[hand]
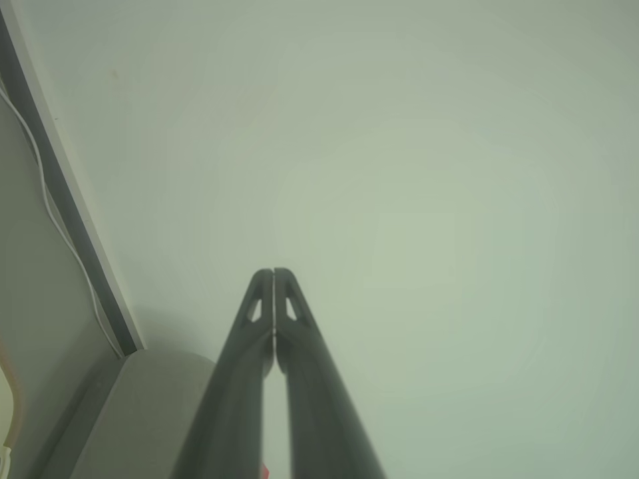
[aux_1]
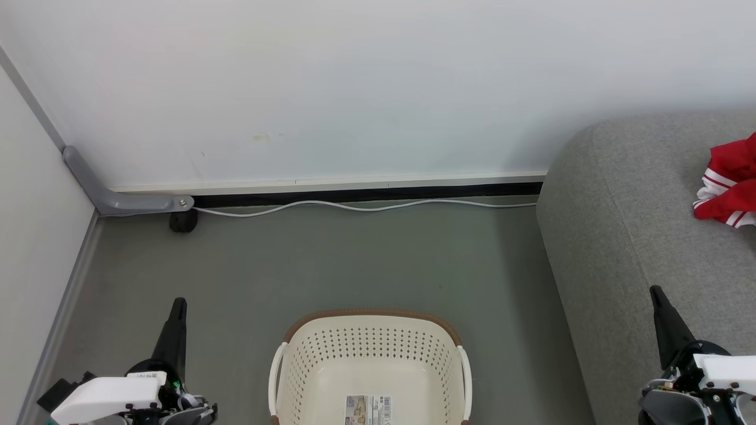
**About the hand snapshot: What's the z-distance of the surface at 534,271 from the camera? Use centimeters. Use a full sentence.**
Measured from the camera, the surface at 534,271 is 77.4 centimetres away.

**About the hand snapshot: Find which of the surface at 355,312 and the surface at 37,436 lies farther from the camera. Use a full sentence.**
Of the two, the surface at 355,312 and the surface at 37,436, the farther is the surface at 355,312.

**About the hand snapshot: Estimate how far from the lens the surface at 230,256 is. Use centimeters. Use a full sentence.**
The surface at 230,256 has a depth from the camera of 73.3 centimetres.

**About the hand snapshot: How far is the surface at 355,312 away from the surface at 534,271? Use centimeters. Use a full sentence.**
Measured in 3D, the distance from the surface at 355,312 to the surface at 534,271 is 40.9 centimetres.

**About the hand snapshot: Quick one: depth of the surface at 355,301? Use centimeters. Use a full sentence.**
The range from the camera to the surface at 355,301 is 80.5 centimetres.

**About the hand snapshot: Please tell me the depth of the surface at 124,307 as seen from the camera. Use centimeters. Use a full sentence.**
Along the camera's viewing axis, the surface at 124,307 is 78.9 centimetres out.

